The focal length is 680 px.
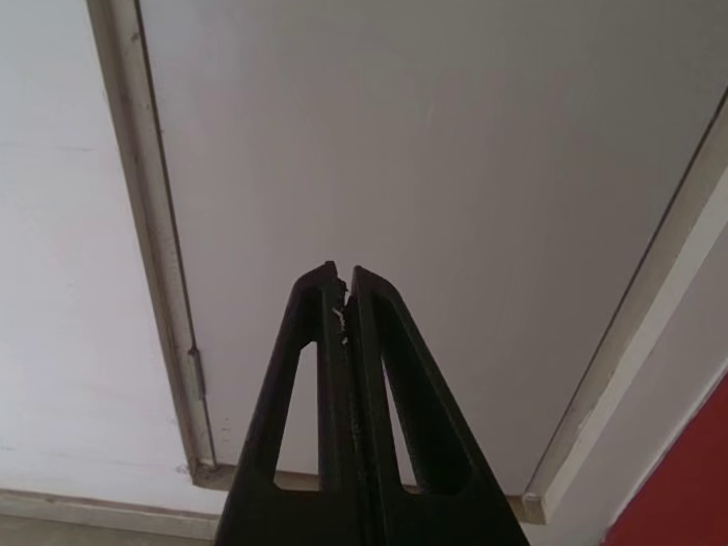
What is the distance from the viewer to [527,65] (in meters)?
0.586

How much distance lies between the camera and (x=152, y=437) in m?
0.948

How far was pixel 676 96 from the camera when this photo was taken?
603mm

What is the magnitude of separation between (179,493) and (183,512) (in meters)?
0.065

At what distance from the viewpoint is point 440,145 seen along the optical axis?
64.0 centimetres

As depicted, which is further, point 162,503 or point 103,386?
point 162,503

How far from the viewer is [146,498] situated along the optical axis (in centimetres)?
108.1

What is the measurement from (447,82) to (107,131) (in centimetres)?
30.4

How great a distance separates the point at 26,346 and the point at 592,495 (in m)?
0.796

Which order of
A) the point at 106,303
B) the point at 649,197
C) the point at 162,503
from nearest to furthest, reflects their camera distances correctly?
the point at 649,197, the point at 106,303, the point at 162,503

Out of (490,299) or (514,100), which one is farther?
(490,299)

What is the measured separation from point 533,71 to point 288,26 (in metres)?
0.205

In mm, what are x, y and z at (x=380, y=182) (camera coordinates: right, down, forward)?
(12, -87, 671)

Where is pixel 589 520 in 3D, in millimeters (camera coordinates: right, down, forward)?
(327, 366, 1021)

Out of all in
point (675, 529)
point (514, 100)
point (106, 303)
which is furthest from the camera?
point (675, 529)

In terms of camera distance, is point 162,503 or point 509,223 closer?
point 509,223

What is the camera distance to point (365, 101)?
2.008 feet

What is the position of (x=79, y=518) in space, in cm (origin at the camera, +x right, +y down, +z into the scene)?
(-50.2, 43.2, 111.4)

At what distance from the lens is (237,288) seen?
2.559 feet

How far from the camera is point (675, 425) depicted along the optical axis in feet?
2.772

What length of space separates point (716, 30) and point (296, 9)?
32.4 cm

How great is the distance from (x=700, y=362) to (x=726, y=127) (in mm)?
271

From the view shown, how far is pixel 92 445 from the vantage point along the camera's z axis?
97.4 centimetres
